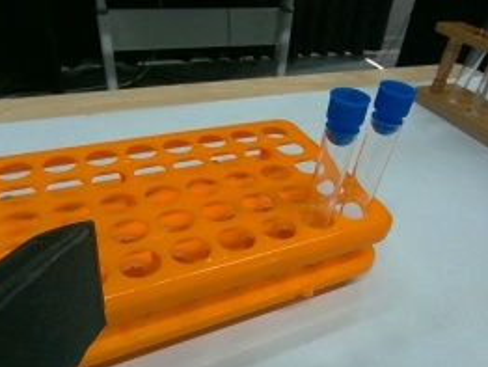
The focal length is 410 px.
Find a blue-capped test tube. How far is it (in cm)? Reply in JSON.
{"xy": [349, 101], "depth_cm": 15.7}
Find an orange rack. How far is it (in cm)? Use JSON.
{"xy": [190, 198], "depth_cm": 20.9}
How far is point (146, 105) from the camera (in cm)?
44.0
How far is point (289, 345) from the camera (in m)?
0.20
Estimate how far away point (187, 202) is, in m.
0.21
